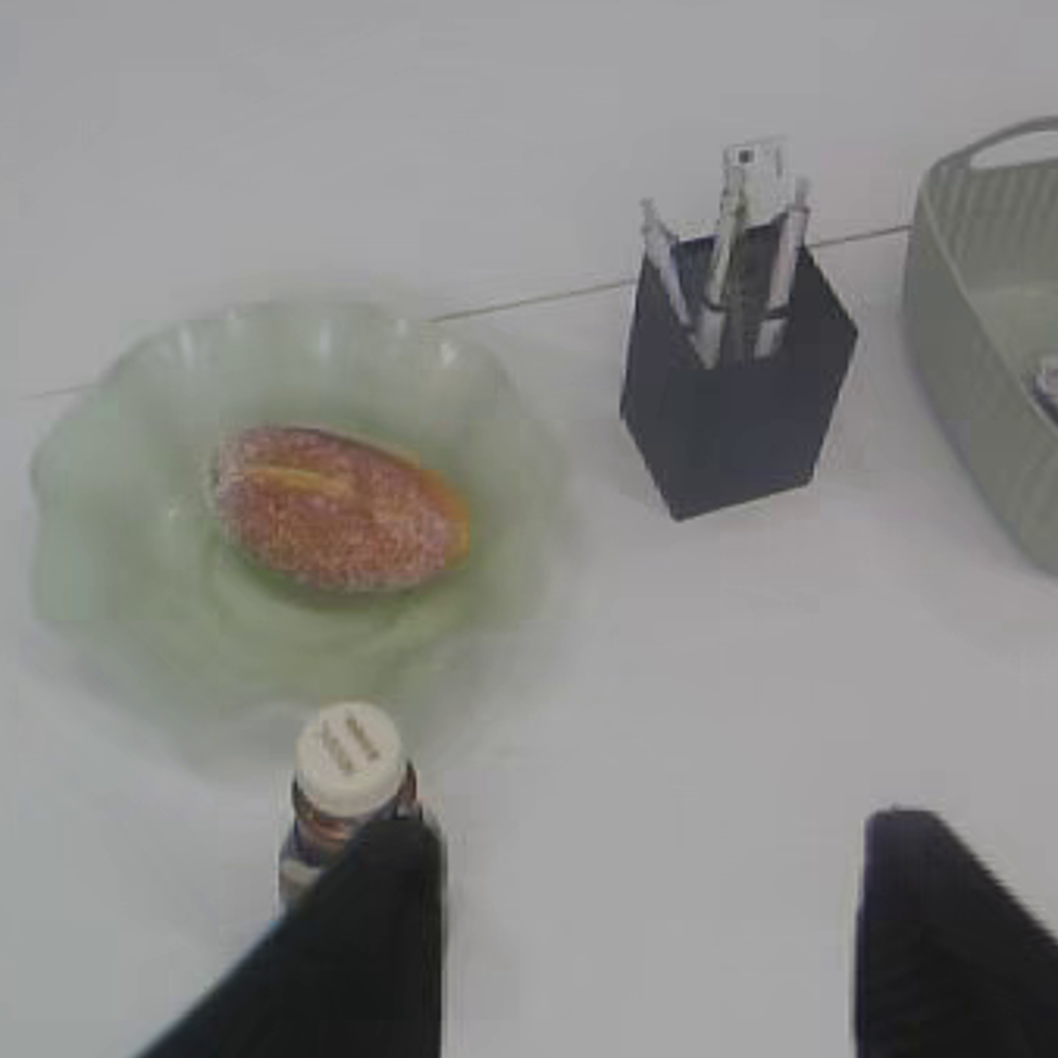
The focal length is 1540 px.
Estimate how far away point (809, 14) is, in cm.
93.2
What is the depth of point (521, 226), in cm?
81.1
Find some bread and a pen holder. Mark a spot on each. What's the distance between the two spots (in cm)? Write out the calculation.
Bread: pixel (339, 514), depth ≈ 62.9 cm
Pen holder: pixel (727, 430), depth ≈ 66.7 cm
Offset across the image ≈ 16.5 cm
Depth offset = 66.7 - 62.9 = 3.8 cm
Total distance = sqrt(offset across the image^2 + depth offset^2) = sqrt(16.5^2 + 3.8^2) = 16.9 cm
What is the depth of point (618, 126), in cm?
86.1
